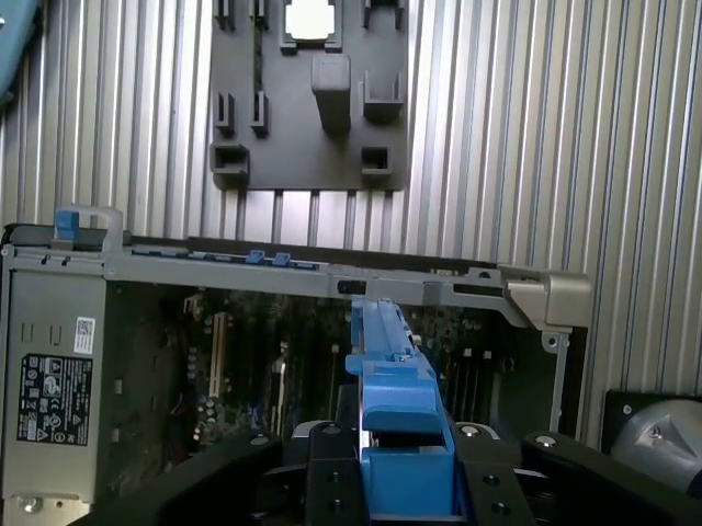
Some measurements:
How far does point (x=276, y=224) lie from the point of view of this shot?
Looks like 47 cm.

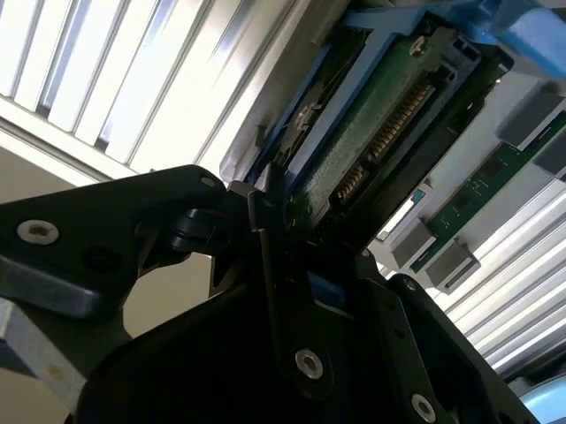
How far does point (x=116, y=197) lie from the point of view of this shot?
Looks like 9 cm.

